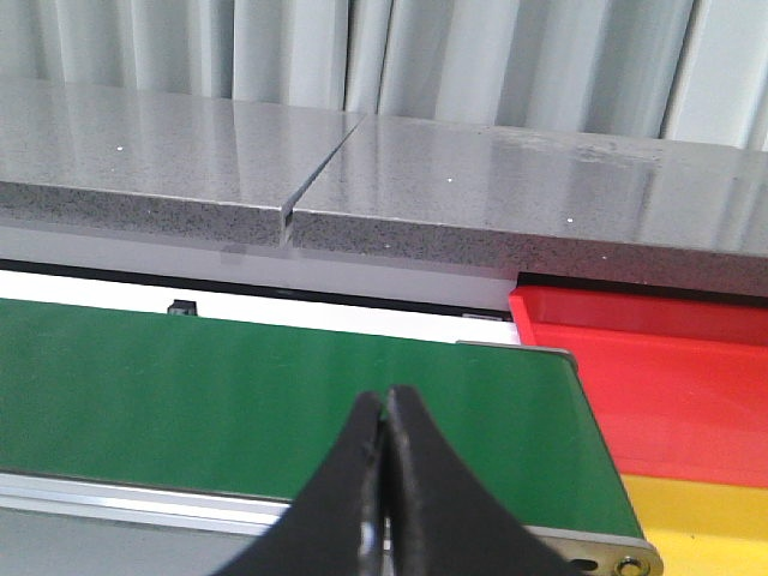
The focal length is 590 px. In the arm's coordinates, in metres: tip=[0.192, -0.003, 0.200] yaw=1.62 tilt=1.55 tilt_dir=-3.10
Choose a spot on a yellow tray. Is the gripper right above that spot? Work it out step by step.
Yellow tray: pixel (709, 528)
Where the gripper would land: below the image
Error right in the image: about 0.194 m
Error up in the image: about 0.168 m
Image right, in the arm's axes = (cos(yaw), sin(yaw)) = (cos(1.62), sin(1.62)) = (-0.049, 0.999)
Image up, in the arm's axes = (-sin(yaw), cos(yaw)) = (-0.999, -0.049)
Move = error right * image right + error up * image up = 0.194 * (-0.049, 0.999) + 0.168 * (-0.999, -0.049) = (-0.177, 0.186) m
Goal = tip + move = (0.192, -0.003) + (-0.177, 0.186) = (0.015, 0.183) m
Distance to move = sqrt((-0.177)^2 + 0.186^2) = 0.257 m
Lined up (within 0.02 m)? 0.257 >= 0.02, so no
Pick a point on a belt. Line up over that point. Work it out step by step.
Belt: pixel (240, 384)
Where the gripper would land: below the image
Error right in the image: about -0.076 m
Error up in the image: about 0.188 m
Image right, in the arm's axes = (cos(yaw), sin(yaw)) = (cos(1.62), sin(1.62)) = (-0.049, 0.999)
Image up, in the arm's axes = (-sin(yaw), cos(yaw)) = (-0.999, -0.049)
Move = error right * image right + error up * image up = -0.076 * (-0.049, 0.999) + 0.188 * (-0.999, -0.049) = (-0.184, -0.085) m
Goal = tip + move = (0.192, -0.003) + (-0.184, -0.085) = (0.008, -0.088) m
Distance to move = sqrt((-0.184)^2 + (-0.085)^2) = 0.203 m
Lined up before moving (within 0.02 m)? 0.203 >= 0.02, so no
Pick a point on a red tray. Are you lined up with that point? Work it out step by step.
Red tray: pixel (648, 373)
Where the gripper would land: below the image
Error right in the image: about 0.231 m
Error up in the image: about 0.338 m
Image right, in the arm's axes = (cos(yaw), sin(yaw)) = (cos(1.62), sin(1.62)) = (-0.049, 0.999)
Image up, in the arm's axes = (-sin(yaw), cos(yaw)) = (-0.999, -0.049)
Move = error right * image right + error up * image up = 0.231 * (-0.049, 0.999) + 0.338 * (-0.999, -0.049) = (-0.349, 0.214) m
Goal = tip + move = (0.192, -0.003) + (-0.349, 0.214) = (-0.157, 0.211) m
Distance to move = sqrt((-0.349)^2 + 0.214^2) = 0.409 m
Lined up (within 0.02 m)? 0.409 >= 0.02, so no
